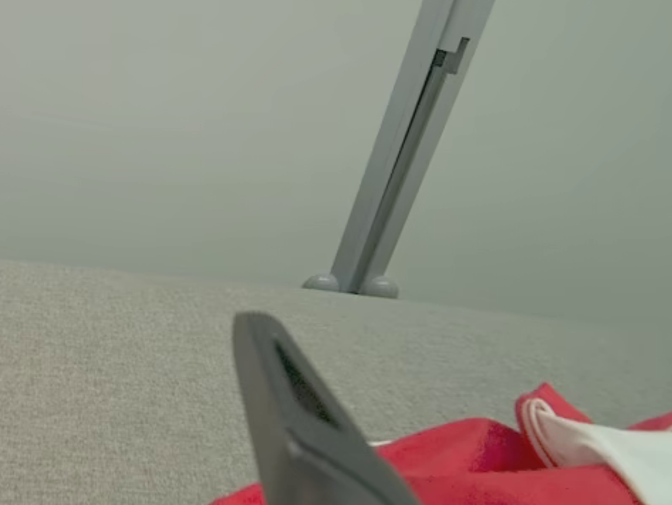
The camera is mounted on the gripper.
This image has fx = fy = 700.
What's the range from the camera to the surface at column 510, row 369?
44.7 cm.

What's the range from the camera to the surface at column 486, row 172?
81.1 cm.

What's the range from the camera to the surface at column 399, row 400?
37.4 cm.

